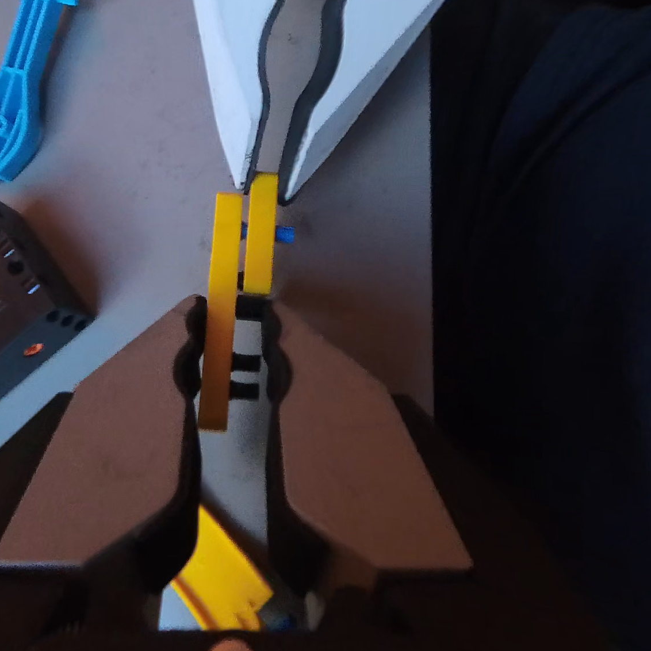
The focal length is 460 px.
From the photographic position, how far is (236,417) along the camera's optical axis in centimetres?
15.0

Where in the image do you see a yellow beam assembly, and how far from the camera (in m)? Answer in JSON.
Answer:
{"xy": [222, 332], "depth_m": 0.127}

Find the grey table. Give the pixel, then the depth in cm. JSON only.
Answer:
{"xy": [103, 213], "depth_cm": 16.4}

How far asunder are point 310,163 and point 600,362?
106 mm

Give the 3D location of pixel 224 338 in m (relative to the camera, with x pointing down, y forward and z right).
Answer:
(0.004, 0.126, -0.030)

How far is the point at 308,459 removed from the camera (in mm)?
80

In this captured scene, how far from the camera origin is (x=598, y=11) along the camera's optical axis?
0.261 meters

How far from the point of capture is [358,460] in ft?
0.267

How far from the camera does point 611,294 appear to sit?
16.0 centimetres

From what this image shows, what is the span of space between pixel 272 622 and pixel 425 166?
0.154m

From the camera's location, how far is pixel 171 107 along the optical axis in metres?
0.171

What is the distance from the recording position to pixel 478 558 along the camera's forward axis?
0.069 metres

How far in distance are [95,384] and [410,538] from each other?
6.5cm

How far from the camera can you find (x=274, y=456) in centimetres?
8.0

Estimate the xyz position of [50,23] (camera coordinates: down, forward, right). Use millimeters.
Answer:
(-116, 167, -107)

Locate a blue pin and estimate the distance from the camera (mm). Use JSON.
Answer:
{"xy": [285, 235], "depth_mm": 142}
